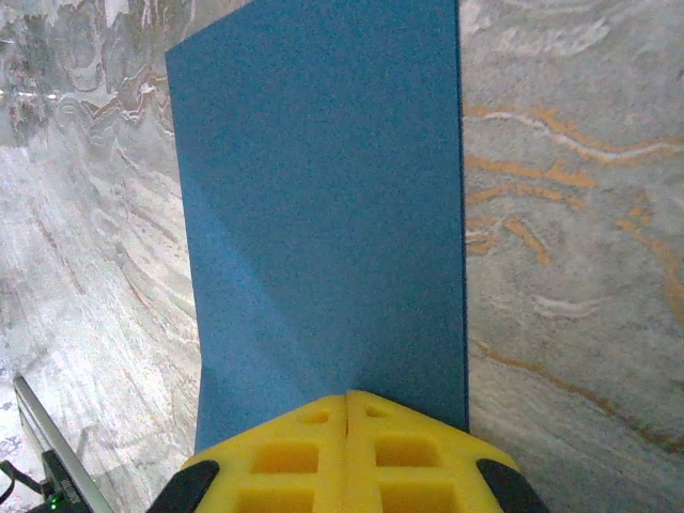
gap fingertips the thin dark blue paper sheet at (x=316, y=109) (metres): 0.067
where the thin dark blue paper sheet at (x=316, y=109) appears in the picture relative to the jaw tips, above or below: above
